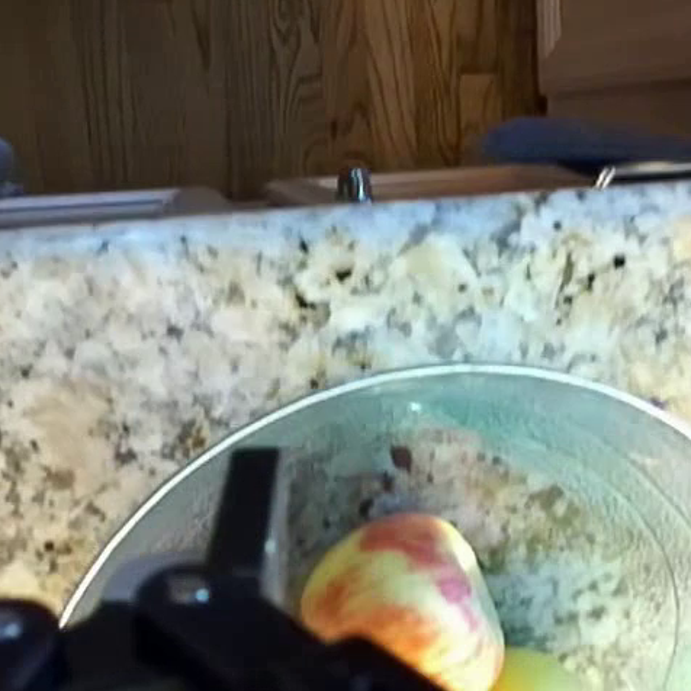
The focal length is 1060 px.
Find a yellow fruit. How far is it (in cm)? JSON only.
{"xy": [394, 591], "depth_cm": 38.5}
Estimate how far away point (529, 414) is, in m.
0.408
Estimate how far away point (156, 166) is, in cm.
129.1
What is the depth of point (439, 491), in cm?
46.4
